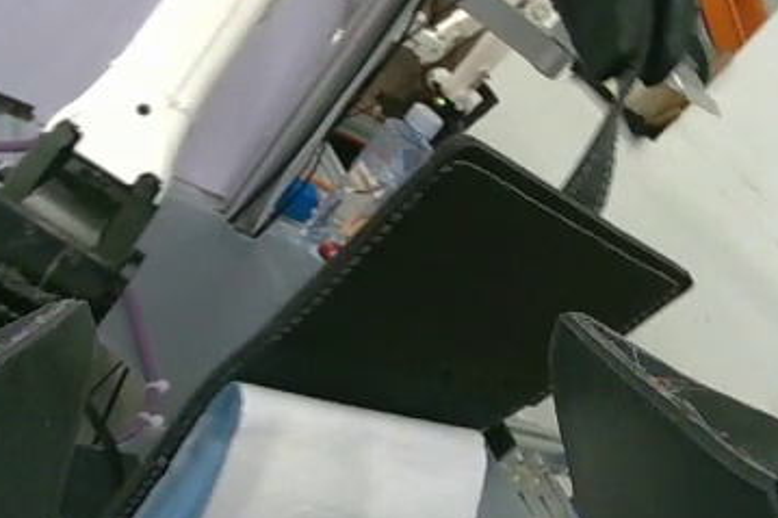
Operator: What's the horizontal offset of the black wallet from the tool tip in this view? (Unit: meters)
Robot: 0.024m right
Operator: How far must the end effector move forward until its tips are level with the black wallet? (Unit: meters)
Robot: 0.031m
